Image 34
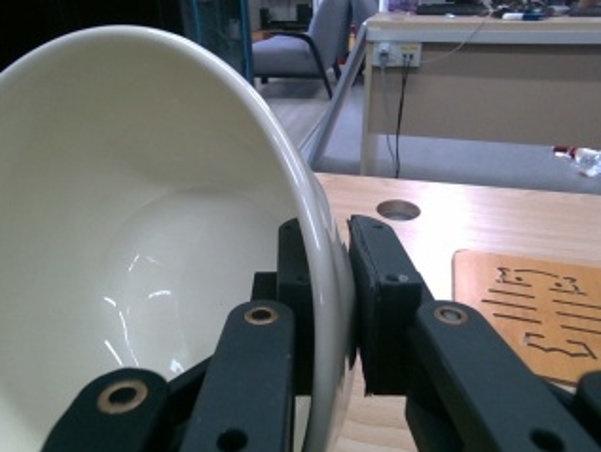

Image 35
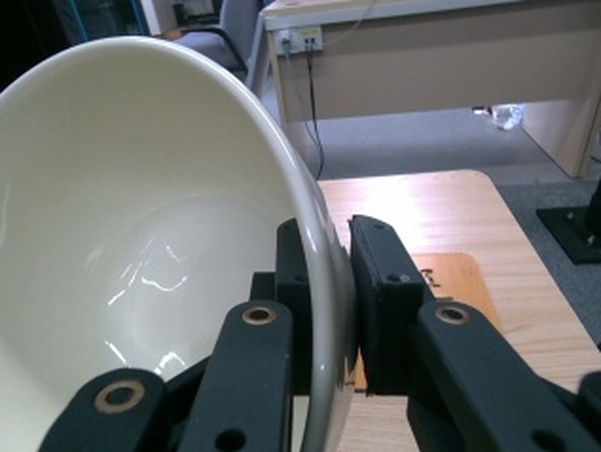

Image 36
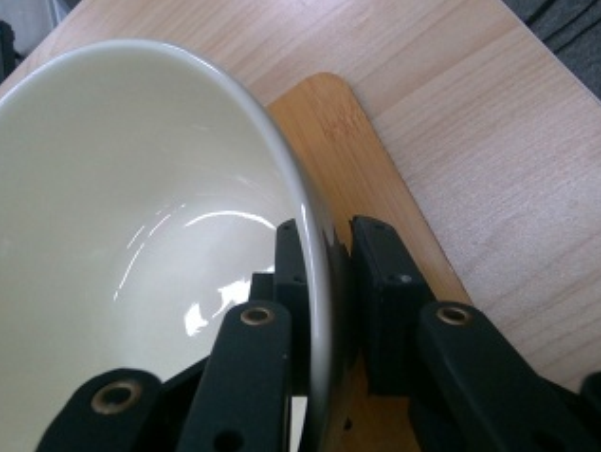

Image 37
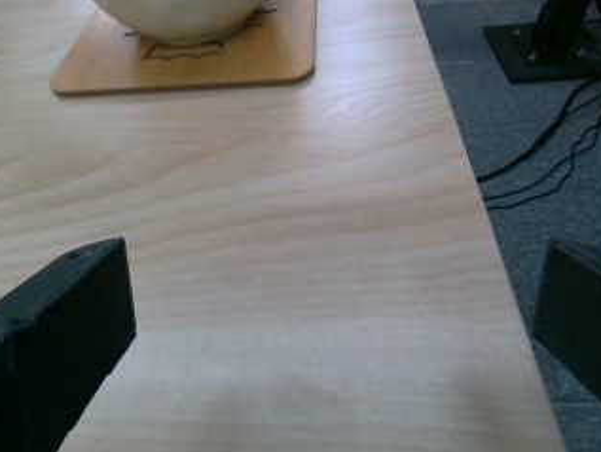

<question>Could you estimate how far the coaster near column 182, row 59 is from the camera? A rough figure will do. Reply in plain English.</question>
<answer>Seen from the camera, the coaster near column 182, row 59 lies at a depth of 22 centimeters.</answer>
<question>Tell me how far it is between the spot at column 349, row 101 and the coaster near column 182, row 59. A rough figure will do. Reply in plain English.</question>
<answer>Straight-line distance, the spot at column 349, row 101 to the coaster near column 182, row 59: 9 centimeters.</answer>
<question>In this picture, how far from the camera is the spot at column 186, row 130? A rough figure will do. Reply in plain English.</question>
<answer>From the lens, the spot at column 186, row 130 is about 19 centimeters away.</answer>
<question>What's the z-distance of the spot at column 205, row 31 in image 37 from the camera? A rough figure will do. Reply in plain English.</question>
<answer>The camera's distance to the spot at column 205, row 31 in image 37 comes out to 21 centimeters.</answer>
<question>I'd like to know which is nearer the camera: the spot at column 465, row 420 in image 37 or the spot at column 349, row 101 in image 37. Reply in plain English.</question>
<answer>Depth-wise, of the spot at column 465, row 420 in image 37 and the spot at column 349, row 101 in image 37, the nearer is the spot at column 465, row 420 in image 37.</answer>
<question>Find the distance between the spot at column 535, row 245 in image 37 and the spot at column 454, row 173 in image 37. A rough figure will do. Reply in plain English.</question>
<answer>The distance of the spot at column 535, row 245 in image 37 from the spot at column 454, row 173 in image 37 is about 87 centimeters.</answer>
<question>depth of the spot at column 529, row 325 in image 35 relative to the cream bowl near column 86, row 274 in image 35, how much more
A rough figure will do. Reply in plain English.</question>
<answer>From the viewpoint, the spot at column 529, row 325 in image 35 is farther than the cream bowl near column 86, row 274 in image 35 by approximately 12 centimeters.</answer>
